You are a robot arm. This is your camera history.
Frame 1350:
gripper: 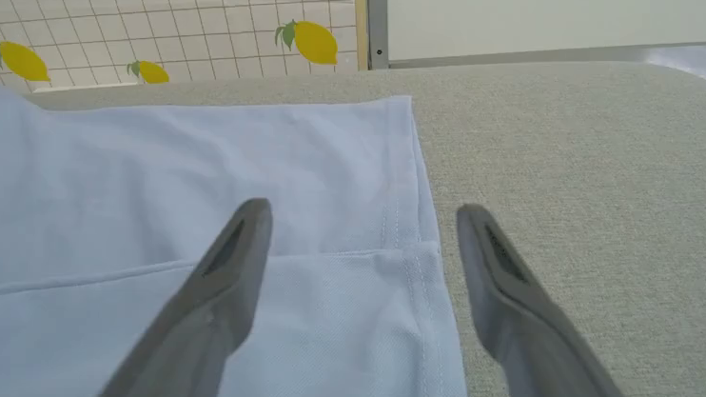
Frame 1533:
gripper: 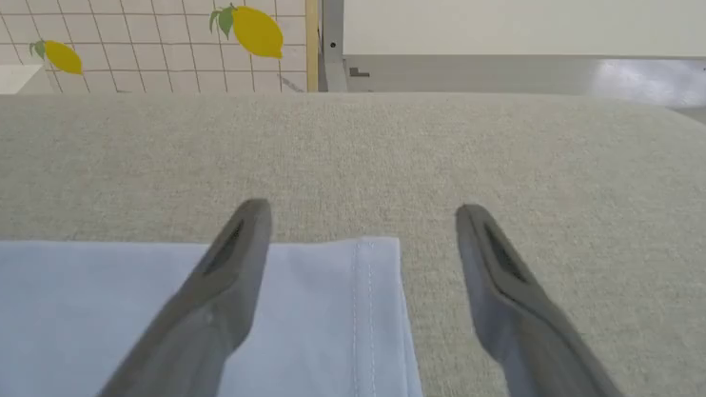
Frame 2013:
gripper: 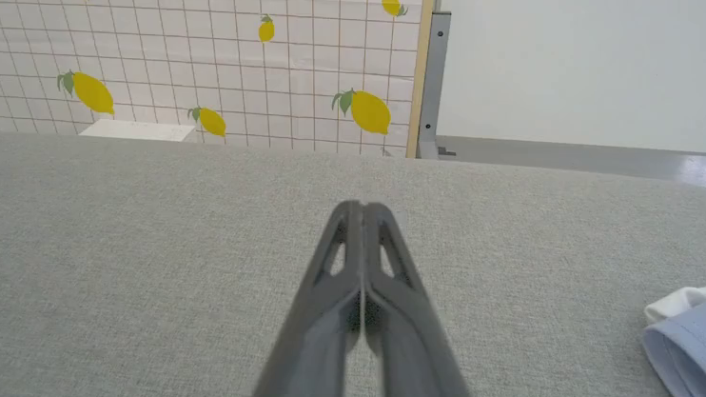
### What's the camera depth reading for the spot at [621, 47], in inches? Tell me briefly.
The spot at [621, 47] sits 39 in from the camera.

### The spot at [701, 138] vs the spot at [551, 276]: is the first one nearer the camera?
nope

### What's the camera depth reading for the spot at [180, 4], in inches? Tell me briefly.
Measured from the camera, the spot at [180, 4] is 34 in away.

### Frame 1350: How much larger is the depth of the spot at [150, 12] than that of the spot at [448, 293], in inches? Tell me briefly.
The range offset of the spot at [150, 12] beyond the spot at [448, 293] is 25 in.

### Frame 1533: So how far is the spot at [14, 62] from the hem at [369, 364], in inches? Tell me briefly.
The straight-line distance between the spot at [14, 62] and the hem at [369, 364] is 36 in.

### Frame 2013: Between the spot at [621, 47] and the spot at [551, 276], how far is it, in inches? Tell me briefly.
The spot at [551, 276] and the spot at [621, 47] sit about 36 in from each other.

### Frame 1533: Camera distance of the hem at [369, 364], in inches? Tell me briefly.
The depth of the hem at [369, 364] is 7 in.

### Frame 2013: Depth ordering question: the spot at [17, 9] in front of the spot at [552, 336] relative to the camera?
nope

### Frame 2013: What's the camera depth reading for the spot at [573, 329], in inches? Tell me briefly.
Measured from the camera, the spot at [573, 329] is 11 in away.

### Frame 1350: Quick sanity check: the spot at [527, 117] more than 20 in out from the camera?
nope

